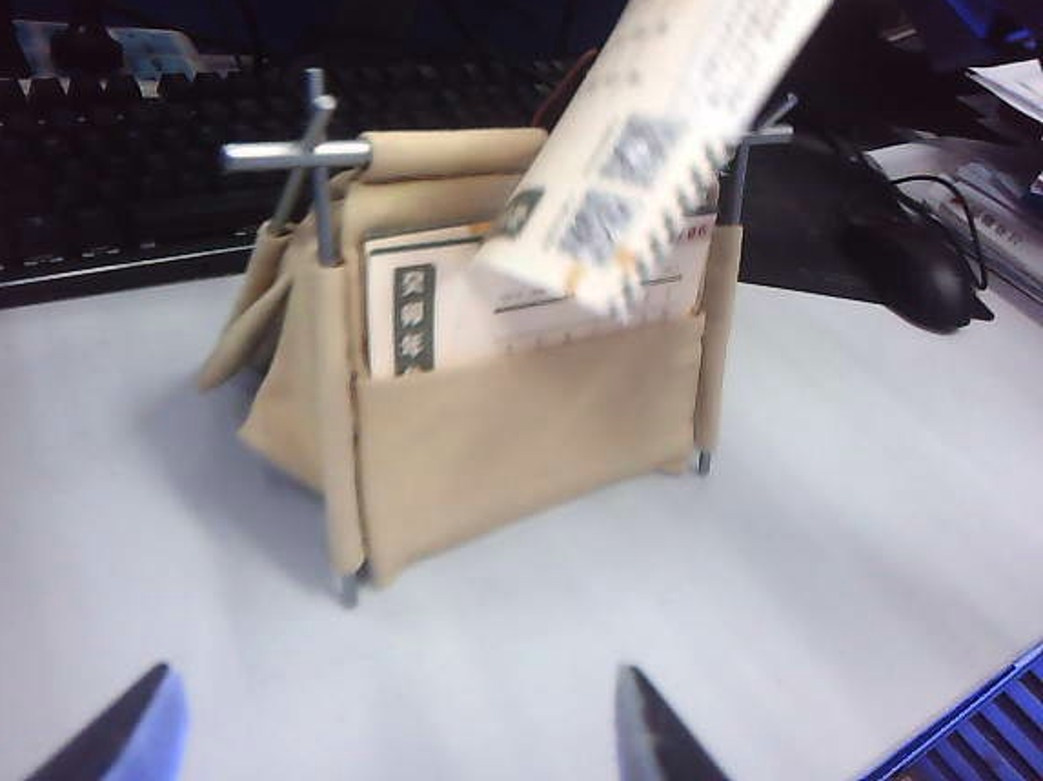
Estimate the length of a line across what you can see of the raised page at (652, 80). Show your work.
True size: about 4.6 cm
Edge pixels: (603, 49), (741, 137)
Apparent size = sqrt((741 - 603)^2 + (137 - 49)^2) = 164 px
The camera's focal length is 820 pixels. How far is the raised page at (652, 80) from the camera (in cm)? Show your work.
Distance = focal length * true size / apparent size = 820 * 4.6 / 164 = 23.0 cm
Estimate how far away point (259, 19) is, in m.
0.577
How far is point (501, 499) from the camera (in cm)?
32.3
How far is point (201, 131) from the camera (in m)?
0.442
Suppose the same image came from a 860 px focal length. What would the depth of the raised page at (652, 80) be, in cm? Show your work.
Distance = focal length * true size / apparent size = 860 * 4.6 / 164 = 24.1 cm
